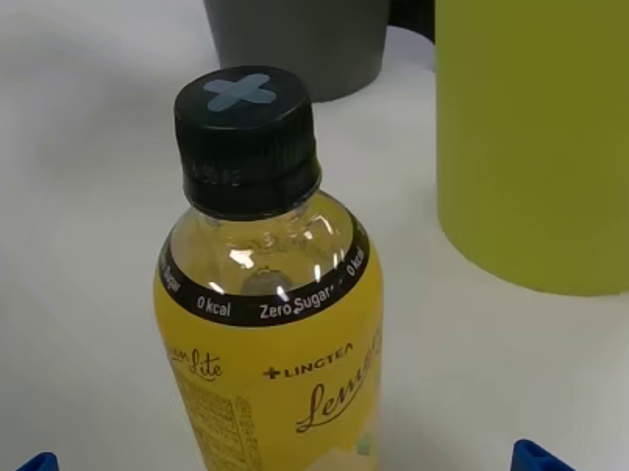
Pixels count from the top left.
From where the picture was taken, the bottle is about 142 mm away.
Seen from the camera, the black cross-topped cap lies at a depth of 123 mm.
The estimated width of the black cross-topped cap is 29 mm.
